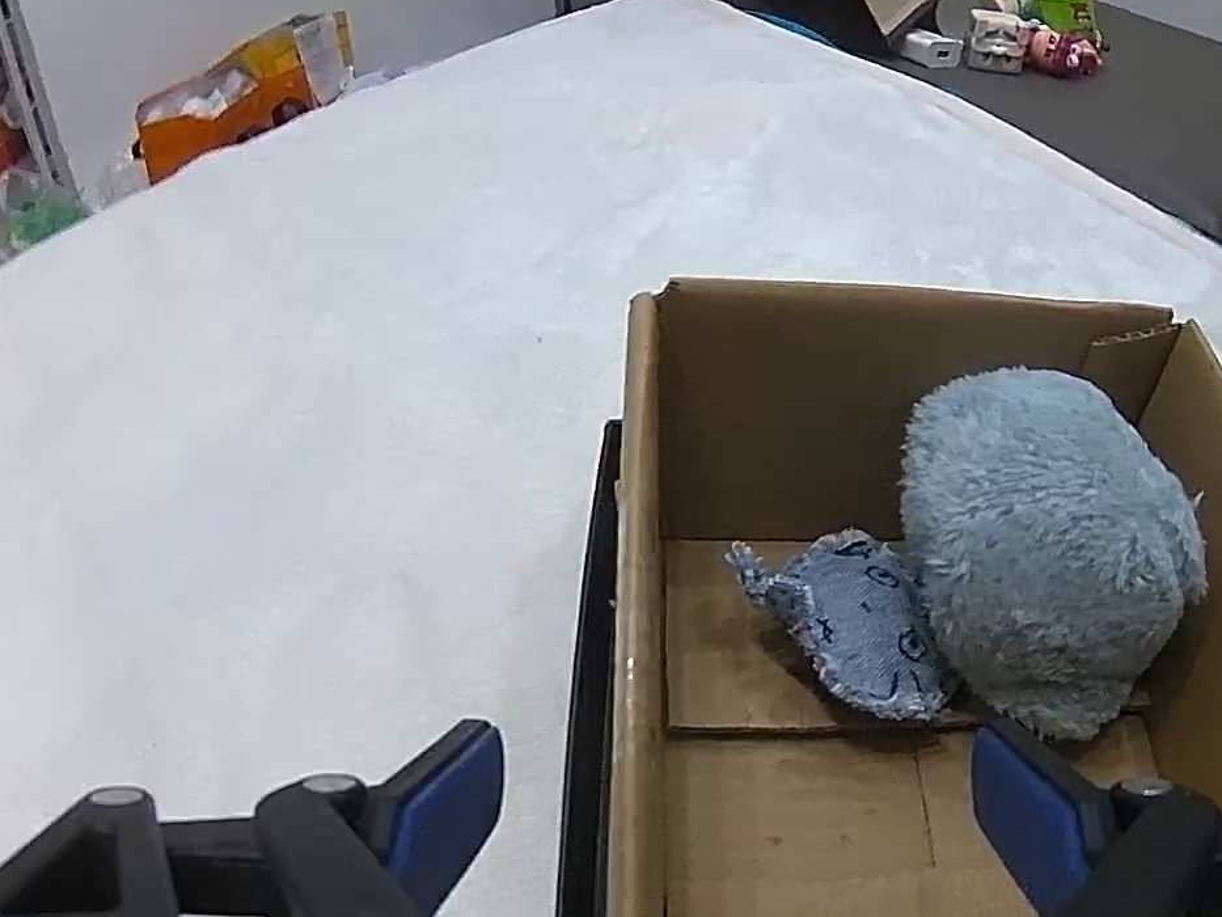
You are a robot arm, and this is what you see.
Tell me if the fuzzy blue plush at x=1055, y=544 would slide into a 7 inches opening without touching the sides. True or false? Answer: True.
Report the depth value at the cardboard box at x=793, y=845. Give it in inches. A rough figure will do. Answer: About 10 inches.
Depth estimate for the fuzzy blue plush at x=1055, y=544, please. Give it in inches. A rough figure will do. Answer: About 8 inches.
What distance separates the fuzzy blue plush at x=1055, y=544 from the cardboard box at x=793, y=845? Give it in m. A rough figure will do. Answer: About 0.10 meters.
